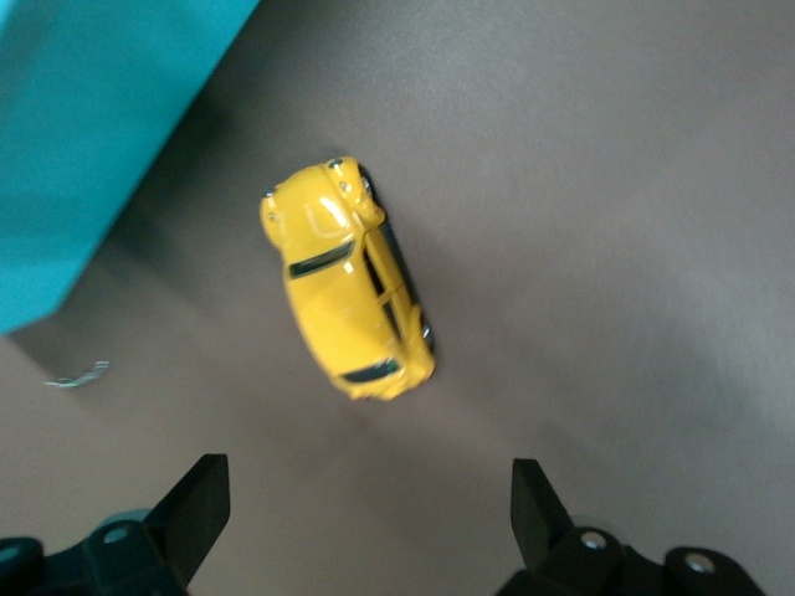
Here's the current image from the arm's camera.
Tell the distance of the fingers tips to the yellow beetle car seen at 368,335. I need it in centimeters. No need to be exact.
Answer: 6
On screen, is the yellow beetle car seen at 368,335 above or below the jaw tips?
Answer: above
